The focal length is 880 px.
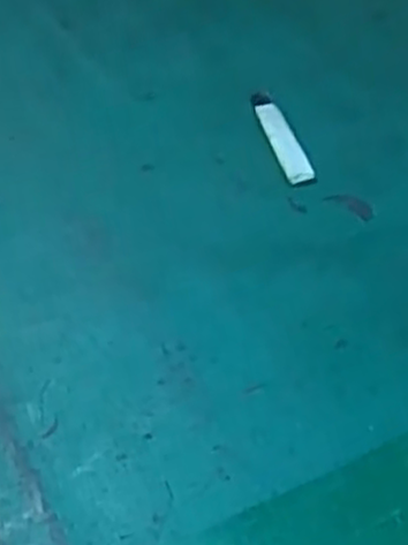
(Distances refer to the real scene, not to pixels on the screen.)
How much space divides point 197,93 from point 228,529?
45.3 centimetres

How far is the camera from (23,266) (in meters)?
0.613

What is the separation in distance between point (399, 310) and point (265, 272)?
0.309 ft

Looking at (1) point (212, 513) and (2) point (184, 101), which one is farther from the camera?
(2) point (184, 101)

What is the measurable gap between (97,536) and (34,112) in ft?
1.558

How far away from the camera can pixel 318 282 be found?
0.584m

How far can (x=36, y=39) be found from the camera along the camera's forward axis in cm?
90.3

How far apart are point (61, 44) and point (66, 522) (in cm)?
57.2

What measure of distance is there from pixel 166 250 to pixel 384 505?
0.822 feet

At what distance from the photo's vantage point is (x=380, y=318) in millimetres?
549

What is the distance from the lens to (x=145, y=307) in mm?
567

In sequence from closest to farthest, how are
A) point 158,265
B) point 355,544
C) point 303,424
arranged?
point 355,544, point 303,424, point 158,265

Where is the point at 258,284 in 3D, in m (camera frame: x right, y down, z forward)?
(0.036, 0.008, 0.585)

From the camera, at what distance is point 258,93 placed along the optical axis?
774 mm

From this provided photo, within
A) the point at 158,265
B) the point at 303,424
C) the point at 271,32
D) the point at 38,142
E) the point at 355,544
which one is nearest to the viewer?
the point at 355,544

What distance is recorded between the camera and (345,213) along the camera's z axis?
643mm

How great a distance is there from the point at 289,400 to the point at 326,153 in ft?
0.884

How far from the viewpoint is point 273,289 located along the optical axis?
22.78 inches

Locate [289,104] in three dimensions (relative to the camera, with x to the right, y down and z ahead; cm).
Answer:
(7.4, -14.3, 77.3)

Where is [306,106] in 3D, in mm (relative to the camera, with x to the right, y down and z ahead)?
(87, -140, 765)

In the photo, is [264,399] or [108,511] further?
[264,399]

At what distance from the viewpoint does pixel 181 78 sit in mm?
803
